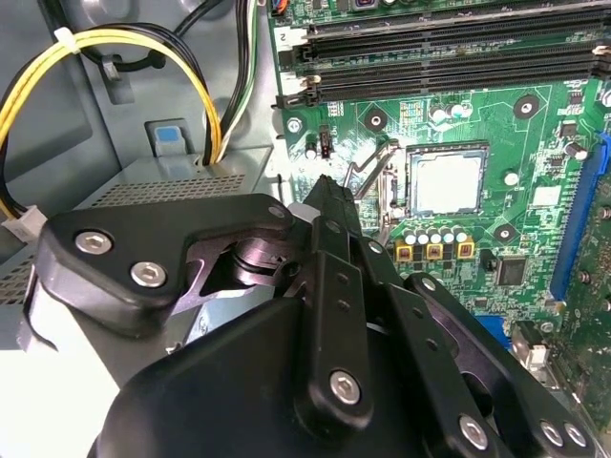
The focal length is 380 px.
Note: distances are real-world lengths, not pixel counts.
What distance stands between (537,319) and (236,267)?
23.9 cm

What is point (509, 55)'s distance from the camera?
175 mm

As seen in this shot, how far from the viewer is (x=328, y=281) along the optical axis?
9.0 cm

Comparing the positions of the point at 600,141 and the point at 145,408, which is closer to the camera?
the point at 145,408

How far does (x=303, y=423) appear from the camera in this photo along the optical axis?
62mm

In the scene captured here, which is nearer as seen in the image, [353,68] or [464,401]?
[464,401]

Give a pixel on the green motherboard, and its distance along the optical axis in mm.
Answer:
(535, 153), 200 mm

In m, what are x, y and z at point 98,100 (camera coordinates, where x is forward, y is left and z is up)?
(0.216, 0.118, 0.072)

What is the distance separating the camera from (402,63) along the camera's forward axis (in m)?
0.180

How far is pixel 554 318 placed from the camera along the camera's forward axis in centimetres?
25.5

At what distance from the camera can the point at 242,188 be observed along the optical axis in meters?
0.176

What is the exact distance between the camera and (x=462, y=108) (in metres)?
0.185

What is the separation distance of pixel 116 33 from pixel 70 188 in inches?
4.00

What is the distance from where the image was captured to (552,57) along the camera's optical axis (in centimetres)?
17.3

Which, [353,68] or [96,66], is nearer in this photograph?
[353,68]

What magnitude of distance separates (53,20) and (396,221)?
21.0 cm

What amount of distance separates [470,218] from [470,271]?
4.1 cm

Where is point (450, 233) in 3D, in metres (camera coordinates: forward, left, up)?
(0.224, -0.087, -0.004)
